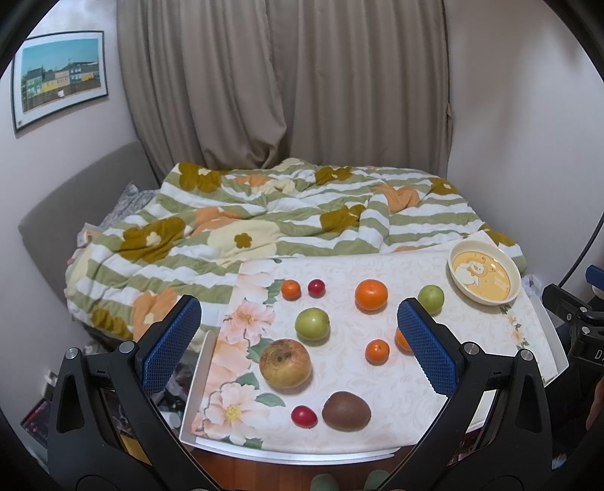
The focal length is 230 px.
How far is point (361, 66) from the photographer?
1.11 metres

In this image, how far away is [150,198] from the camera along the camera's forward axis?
1.12 metres

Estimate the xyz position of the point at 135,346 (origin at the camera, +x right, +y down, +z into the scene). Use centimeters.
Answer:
(-6.1, 4.3, 6.1)

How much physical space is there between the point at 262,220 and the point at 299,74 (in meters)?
0.92

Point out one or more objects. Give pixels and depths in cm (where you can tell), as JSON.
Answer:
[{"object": "white floral table", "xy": [378, 427]}, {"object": "green striped floral quilt", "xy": [287, 227], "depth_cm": 88.9}, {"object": "red plum", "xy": [304, 416], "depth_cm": 22.6}, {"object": "brownish apple", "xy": [285, 363], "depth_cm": 26.4}, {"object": "kiwi", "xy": [346, 411], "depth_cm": 21.7}]

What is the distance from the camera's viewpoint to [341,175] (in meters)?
1.31

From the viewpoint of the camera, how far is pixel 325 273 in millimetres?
471

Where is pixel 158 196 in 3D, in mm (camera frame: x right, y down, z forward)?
(-725, -177, 1016)

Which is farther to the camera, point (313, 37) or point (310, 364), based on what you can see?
point (313, 37)

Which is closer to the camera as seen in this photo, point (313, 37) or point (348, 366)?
point (348, 366)

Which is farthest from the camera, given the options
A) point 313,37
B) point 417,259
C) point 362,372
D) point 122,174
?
point 122,174

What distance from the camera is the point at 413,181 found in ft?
3.80

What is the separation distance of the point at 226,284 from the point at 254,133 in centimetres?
95.4

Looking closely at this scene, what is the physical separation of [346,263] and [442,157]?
1.31 m

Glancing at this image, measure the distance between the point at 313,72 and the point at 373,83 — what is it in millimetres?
371

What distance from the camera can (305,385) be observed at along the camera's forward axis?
284mm

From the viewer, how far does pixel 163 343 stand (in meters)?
0.07

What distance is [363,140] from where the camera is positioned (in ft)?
4.63
